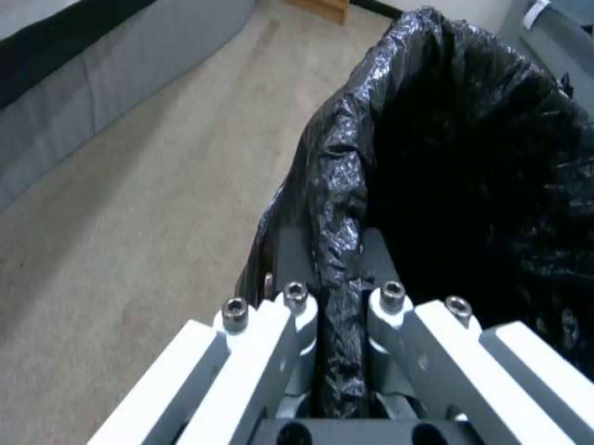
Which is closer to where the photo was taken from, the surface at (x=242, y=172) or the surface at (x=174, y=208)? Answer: surface at (x=174, y=208)
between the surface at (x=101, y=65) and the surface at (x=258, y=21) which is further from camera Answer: surface at (x=258, y=21)
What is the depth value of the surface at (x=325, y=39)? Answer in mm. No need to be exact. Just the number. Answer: 1321
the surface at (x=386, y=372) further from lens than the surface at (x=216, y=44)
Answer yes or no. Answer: No.
